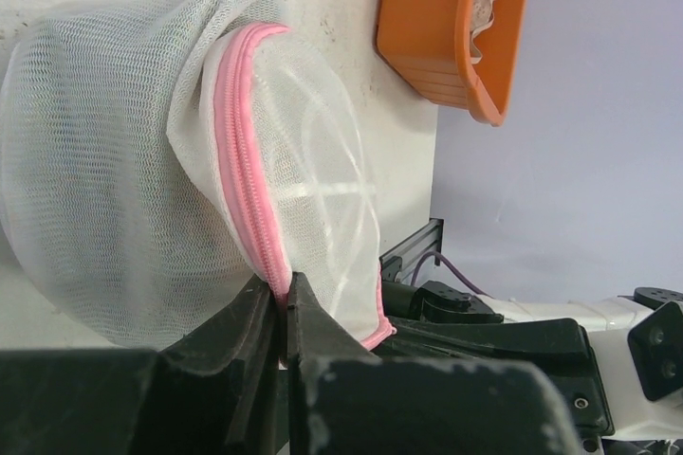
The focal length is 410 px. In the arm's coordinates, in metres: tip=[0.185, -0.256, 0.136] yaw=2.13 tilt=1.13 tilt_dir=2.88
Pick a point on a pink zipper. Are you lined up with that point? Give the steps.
Pink zipper: at (244, 184)
Where the gripper would land if lowered straight down: (88, 234)
Error right in the picture ~ -0.022 m, after correcting for the viewing angle (in raw pixels, the point is right of the landing spot)
Error up in the picture ~ 0.036 m
Picture right, in the arm's axes = (cos(yaw), sin(yaw)) = (cos(2.13), sin(2.13)) = (-0.531, 0.848)
Picture up, in the arm's axes = (-sin(yaw), cos(yaw)) = (-0.848, -0.531)
Move = error right * picture right + error up * picture up = -0.022 * (-0.531, 0.848) + 0.036 * (-0.848, -0.531) = (-0.019, -0.038) m
Target = tip + move = (0.185, -0.256) + (-0.019, -0.038) = (0.166, -0.294) m
Length of the move = sqrt((-0.019)**2 + (-0.038)**2) = 0.042 m
Lined up (within 0.02 m)? 0.042 >= 0.02, so no
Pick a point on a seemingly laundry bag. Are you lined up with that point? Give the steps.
Seemingly laundry bag: at (179, 180)
Where the gripper would land if lowered straight down: (88, 234)
Error right in the picture ~ -0.019 m, after correcting for the viewing angle (in raw pixels, the point is right of the landing spot)
Error up in the picture ~ 0.036 m
Picture right, in the arm's axes = (cos(yaw), sin(yaw)) = (cos(2.13), sin(2.13)) = (-0.531, 0.848)
Picture up, in the arm's axes = (-sin(yaw), cos(yaw)) = (-0.848, -0.531)
Move = error right * picture right + error up * picture up = -0.019 * (-0.531, 0.848) + 0.036 * (-0.848, -0.531) = (-0.020, -0.035) m
Target = tip + move = (0.185, -0.256) + (-0.020, -0.035) = (0.165, -0.291) m
Length of the move = sqrt((-0.020)**2 + (-0.035)**2) = 0.040 m
Lined up (within 0.02 m)? 0.040 >= 0.02, so no
